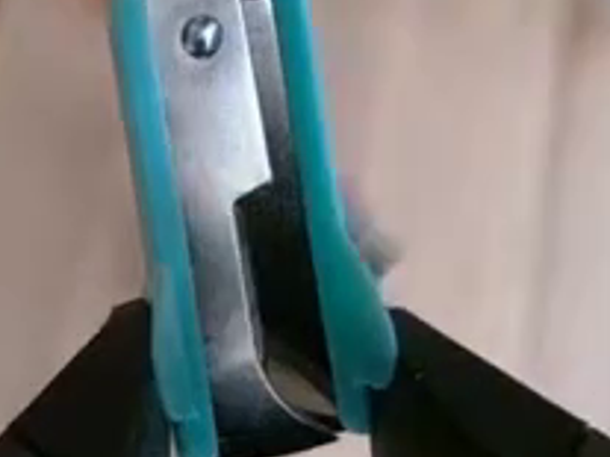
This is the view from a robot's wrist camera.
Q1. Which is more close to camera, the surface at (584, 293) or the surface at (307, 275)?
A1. The surface at (307, 275) is nearer the lens.

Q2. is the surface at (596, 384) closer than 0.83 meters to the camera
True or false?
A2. true

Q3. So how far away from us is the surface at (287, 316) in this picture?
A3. It's about 0.099 meters away.

